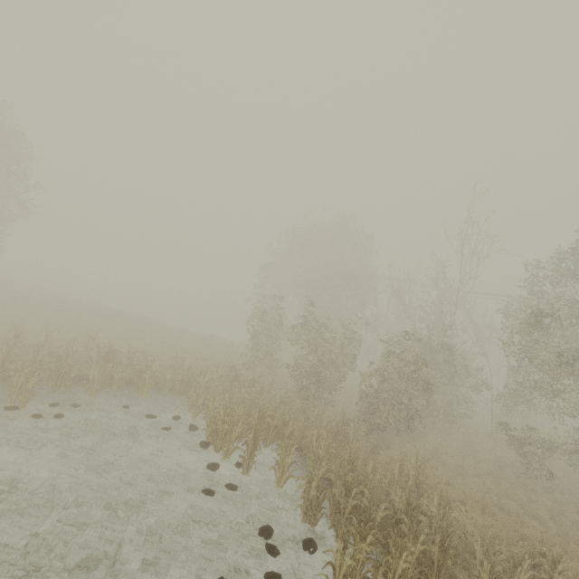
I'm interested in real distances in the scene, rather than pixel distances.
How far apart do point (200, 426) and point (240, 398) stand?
2.04 meters

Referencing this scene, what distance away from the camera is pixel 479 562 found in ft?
24.5

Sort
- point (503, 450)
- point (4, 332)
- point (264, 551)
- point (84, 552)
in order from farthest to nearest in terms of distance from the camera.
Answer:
point (503, 450)
point (4, 332)
point (264, 551)
point (84, 552)

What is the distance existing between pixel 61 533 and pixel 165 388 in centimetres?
809

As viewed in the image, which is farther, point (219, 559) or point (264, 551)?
point (264, 551)

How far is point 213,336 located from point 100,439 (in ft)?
64.0

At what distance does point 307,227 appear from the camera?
31.8 metres

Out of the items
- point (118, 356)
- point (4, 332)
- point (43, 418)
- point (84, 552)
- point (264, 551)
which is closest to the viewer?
point (84, 552)

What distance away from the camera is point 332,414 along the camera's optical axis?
53.6 ft

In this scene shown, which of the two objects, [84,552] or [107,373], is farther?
[107,373]

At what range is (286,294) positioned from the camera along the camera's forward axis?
34.2m

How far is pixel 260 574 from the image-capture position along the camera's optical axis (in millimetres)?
6895

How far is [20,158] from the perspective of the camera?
865 inches

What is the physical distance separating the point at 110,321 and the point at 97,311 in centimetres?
311

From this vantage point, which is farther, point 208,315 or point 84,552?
point 208,315

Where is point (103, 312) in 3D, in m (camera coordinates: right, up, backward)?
(-17.56, -2.18, -27.34)

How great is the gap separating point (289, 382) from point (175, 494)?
11.7 metres

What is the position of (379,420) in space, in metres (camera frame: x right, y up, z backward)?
(4.66, -6.76, -14.98)

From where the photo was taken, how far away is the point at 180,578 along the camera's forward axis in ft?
20.8
